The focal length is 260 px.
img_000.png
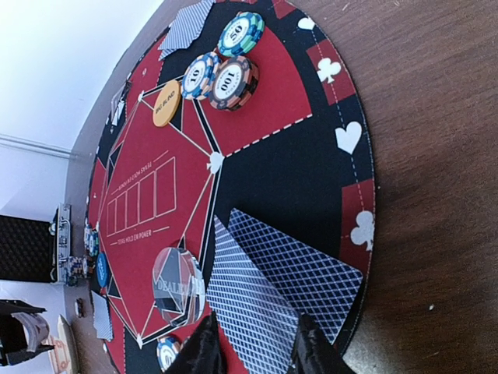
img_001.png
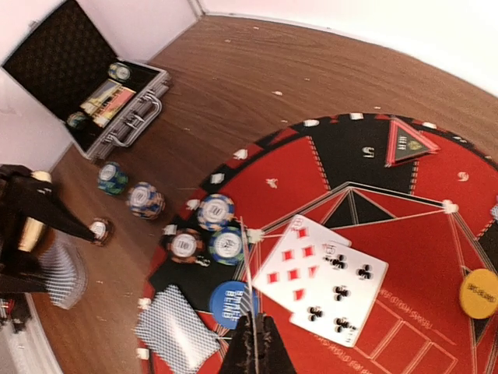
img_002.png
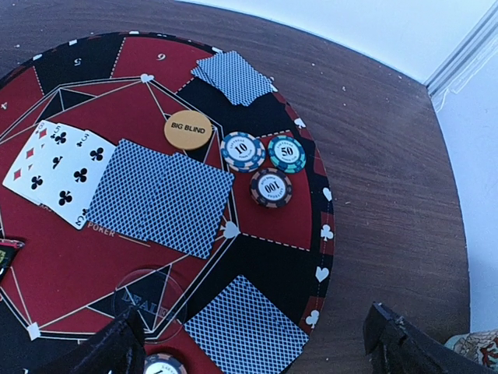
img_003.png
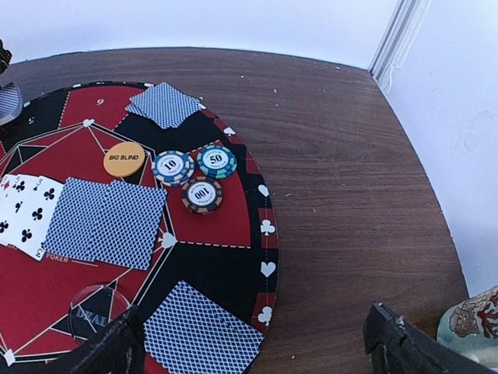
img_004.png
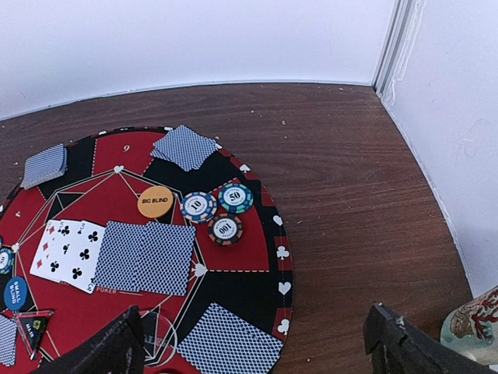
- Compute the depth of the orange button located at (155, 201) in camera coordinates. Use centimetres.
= 32.4
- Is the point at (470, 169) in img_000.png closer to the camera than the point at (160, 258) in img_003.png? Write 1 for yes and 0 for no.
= 1
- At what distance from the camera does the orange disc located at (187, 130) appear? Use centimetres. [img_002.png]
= 25.7
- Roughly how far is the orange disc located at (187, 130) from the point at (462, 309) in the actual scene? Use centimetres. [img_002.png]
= 41.3
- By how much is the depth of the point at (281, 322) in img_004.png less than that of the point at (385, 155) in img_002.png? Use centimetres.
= 7.6
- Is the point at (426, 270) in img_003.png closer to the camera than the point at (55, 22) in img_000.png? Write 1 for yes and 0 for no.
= 1
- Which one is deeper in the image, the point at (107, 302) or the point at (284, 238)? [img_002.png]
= point at (284, 238)
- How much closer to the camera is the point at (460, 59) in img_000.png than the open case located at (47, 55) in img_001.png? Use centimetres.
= 29.6
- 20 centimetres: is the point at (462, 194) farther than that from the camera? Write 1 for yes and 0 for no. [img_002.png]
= 1
